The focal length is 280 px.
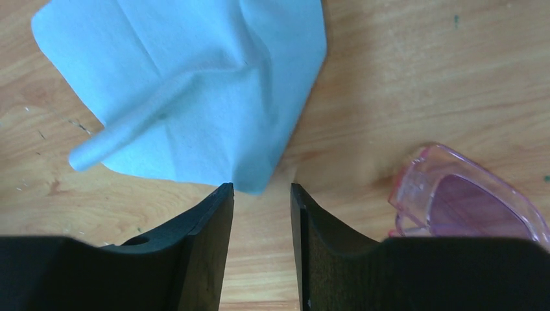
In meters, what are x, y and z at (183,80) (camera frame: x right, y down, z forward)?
(-0.042, -0.035, 0.130)

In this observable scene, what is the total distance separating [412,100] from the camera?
115mm

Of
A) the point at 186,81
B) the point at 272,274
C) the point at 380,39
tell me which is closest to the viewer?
the point at 380,39

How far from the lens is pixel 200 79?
0.130m

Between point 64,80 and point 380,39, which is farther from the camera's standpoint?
point 64,80

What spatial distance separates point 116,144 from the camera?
14.1 centimetres

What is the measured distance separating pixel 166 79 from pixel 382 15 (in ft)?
0.322

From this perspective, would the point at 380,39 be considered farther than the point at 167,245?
Yes

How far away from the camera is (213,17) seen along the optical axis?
11.4 centimetres

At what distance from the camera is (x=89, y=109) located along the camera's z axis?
153 millimetres

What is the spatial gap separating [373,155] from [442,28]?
2.26 inches

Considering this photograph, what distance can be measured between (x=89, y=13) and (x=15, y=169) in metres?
0.143

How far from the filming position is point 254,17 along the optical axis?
11.0 cm

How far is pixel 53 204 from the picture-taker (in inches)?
8.22

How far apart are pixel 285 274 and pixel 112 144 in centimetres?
13.6

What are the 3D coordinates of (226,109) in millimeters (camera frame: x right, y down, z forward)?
(-22, -21, 135)

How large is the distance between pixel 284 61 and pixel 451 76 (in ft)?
0.216

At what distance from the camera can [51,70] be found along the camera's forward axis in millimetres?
146

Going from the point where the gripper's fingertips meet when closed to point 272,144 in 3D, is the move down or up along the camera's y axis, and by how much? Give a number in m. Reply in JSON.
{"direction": "up", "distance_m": 0.024}

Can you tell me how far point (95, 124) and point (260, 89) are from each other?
0.335 ft

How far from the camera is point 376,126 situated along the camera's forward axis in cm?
12.3

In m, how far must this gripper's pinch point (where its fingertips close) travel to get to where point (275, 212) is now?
0.022

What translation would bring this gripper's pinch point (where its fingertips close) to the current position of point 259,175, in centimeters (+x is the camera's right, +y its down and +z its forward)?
(-0.1, -0.8, 0.2)

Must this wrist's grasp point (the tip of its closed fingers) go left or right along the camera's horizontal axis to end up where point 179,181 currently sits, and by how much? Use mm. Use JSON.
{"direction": "left", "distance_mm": 50}

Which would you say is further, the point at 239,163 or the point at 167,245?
the point at 239,163

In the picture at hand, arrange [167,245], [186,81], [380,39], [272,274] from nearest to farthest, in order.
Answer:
1. [167,245]
2. [380,39]
3. [186,81]
4. [272,274]

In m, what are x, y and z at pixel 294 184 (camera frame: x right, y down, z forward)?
(0.011, 0.016, 0.141)
